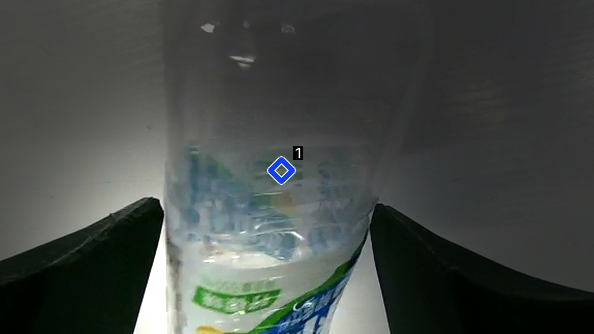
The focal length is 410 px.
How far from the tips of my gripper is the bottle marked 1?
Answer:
0.024 m
